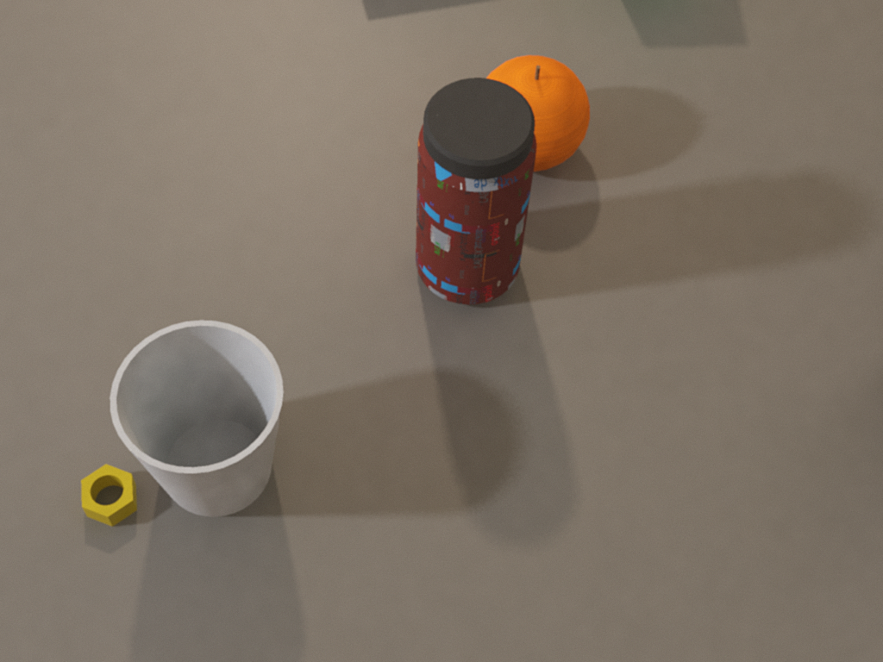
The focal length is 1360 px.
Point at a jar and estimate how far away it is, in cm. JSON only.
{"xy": [473, 189], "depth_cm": 67.0}
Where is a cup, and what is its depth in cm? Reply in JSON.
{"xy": [201, 413], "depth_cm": 71.9}
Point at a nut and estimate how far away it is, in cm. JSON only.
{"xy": [102, 482], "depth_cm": 70.3}
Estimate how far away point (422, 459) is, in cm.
72.2
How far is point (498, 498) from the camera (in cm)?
71.2
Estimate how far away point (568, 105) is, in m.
0.774
